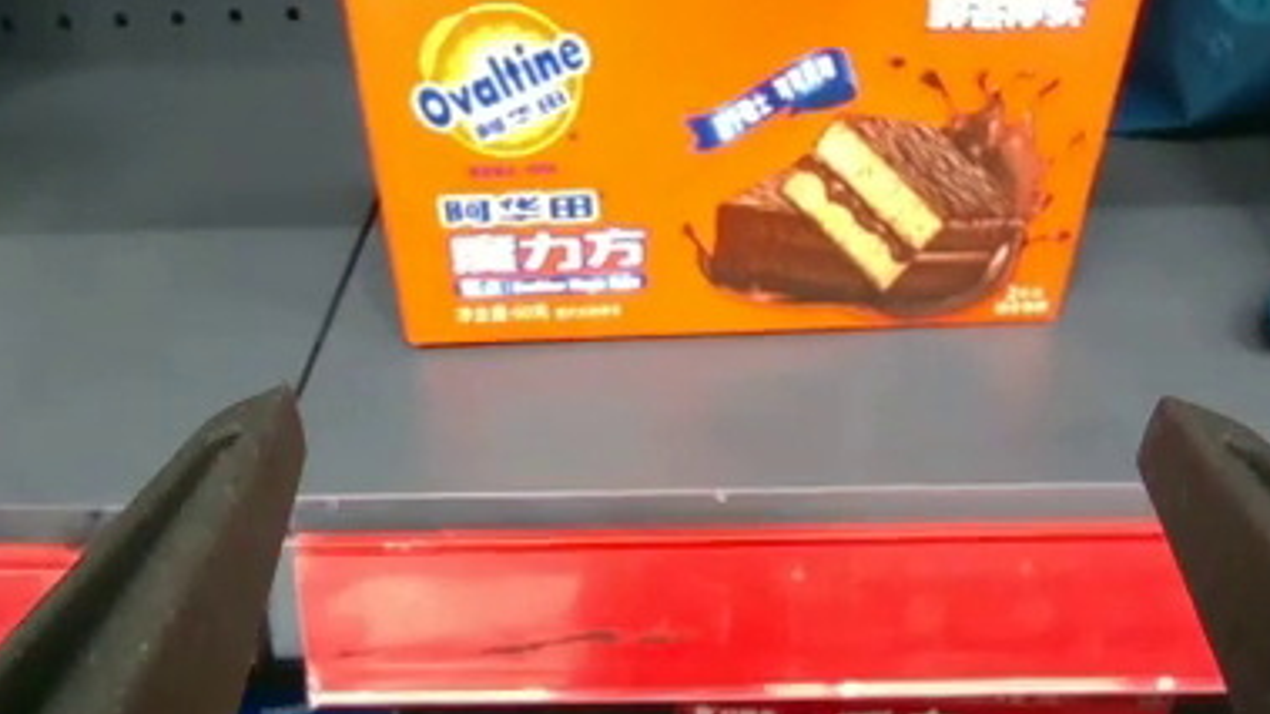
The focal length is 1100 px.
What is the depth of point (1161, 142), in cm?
38.8
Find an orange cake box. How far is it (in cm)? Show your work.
Pixel: (735, 105)
Edge pixels: (368, 125), (1115, 97)
Apparent size = √((1115 - 368)² + (125 - 97)²) = 748 px
Physical size ≈ 17.8 cm
Distance from the camera = focal length · physical size / apparent size = 1100 · 17.8 / 748 = 26.2 cm
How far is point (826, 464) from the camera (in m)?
0.256
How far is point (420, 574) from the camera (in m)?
0.253
